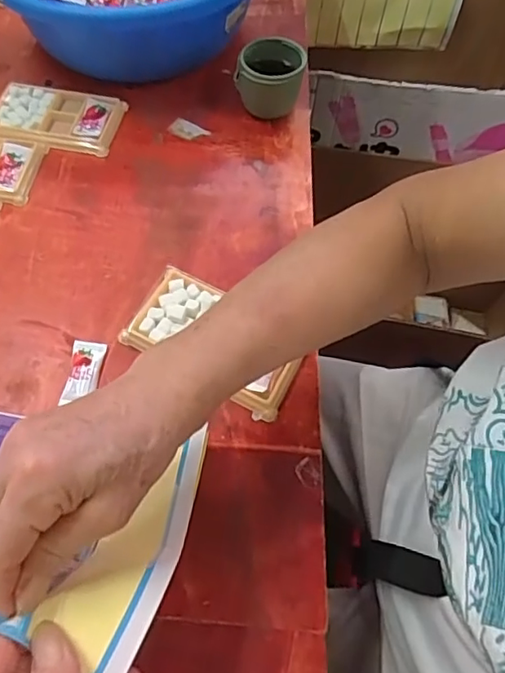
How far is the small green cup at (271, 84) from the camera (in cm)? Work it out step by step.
Endpoints: (270, 37), (270, 121)
Real span ≈ 8.8 cm
Apparent span = 121 - 37 = 84 px
Focal length ≈ 550 px
Distance = focal length · real span / apparent span = 550 · 8.8 / 84 = 57.6 cm
